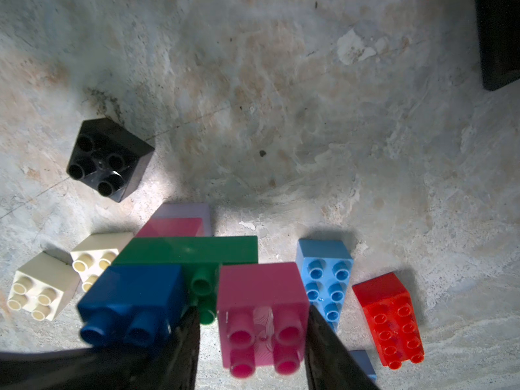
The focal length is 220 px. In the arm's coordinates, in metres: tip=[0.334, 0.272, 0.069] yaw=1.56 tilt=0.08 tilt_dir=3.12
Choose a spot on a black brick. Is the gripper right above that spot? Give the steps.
Black brick: at (110, 159)
Where the gripper would land: (248, 317)
Offset right in the image ≈ -0.071 m
Offset up in the image ≈ 0.055 m
Image right, in the arm's axes = (cos(yaw), sin(yaw)) = (cos(1.56), sin(1.56)) = (0.011, 1.000)
Image up, in the arm's axes = (-sin(yaw), cos(yaw)) = (-1.000, 0.011)
Move = offset right * image right + offset up * image up = -0.071 * (0.011, 1.000) + 0.055 * (-1.000, 0.011) = (-0.056, -0.070) m
Target = tip + move = (0.334, 0.272) + (-0.056, -0.070) = (0.278, 0.202) m
Length of the move = sqrt((-0.056)^2 + (-0.070)^2) = 0.090 m
Lined up (within 0.02 m)? 0.090 >= 0.02, so no
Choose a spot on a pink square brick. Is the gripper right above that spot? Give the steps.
Pink square brick: at (262, 297)
Where the gripper would land: (248, 317)
Offset right in the image ≈ 0.005 m
Offset up in the image ≈ 0.025 m
Image right, in the arm's axes = (cos(yaw), sin(yaw)) = (cos(1.56), sin(1.56)) = (0.011, 1.000)
Image up, in the arm's axes = (-sin(yaw), cos(yaw)) = (-1.000, 0.011)
Move = offset right * image right + offset up * image up = 0.005 * (0.011, 1.000) + 0.025 * (-1.000, 0.011) = (-0.025, 0.005) m
Target = tip + move = (0.334, 0.272) + (-0.025, 0.005) = (0.309, 0.277) m
Length of the move = sqrt((-0.025)^2 + 0.005^2) = 0.025 m
Lined up (within 0.02 m)? 0.025 >= 0.02, so no
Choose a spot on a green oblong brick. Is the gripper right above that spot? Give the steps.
Green oblong brick: at (189, 249)
Where the gripper would land: (248, 317)
Offset right in the image ≈ -0.026 m
Offset up in the image ≈ 0.024 m
Image right, in the arm's axes = (cos(yaw), sin(yaw)) = (cos(1.56), sin(1.56)) = (0.011, 1.000)
Image up, in the arm's axes = (-sin(yaw), cos(yaw)) = (-1.000, 0.011)
Move = offset right * image right + offset up * image up = -0.026 * (0.011, 1.000) + 0.024 * (-1.000, 0.011) = (-0.024, -0.026) m
Target = tip + move = (0.334, 0.272) + (-0.024, -0.026) = (0.310, 0.246) m
Length of the move = sqrt((-0.024)^2 + (-0.026)^2) = 0.035 m
Lined up (within 0.02 m)? 0.035 >= 0.02, so no
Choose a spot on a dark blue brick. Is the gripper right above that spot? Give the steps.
Dark blue brick: at (132, 294)
Where the gripper would land: (248, 317)
Offset right in the image ≈ -0.041 m
Offset up in the image ≈ 0.023 m
Image right, in the arm's axes = (cos(yaw), sin(yaw)) = (cos(1.56), sin(1.56)) = (0.011, 1.000)
Image up, in the arm's axes = (-sin(yaw), cos(yaw)) = (-1.000, 0.011)
Move = offset right * image right + offset up * image up = -0.041 * (0.011, 1.000) + 0.023 * (-1.000, 0.011) = (-0.023, -0.041) m
Target = tip + move = (0.334, 0.272) + (-0.023, -0.041) = (0.311, 0.231) m
Length of the move = sqrt((-0.023)^2 + (-0.041)^2) = 0.047 m
Lined up (within 0.02 m)? 0.047 >= 0.02, so no
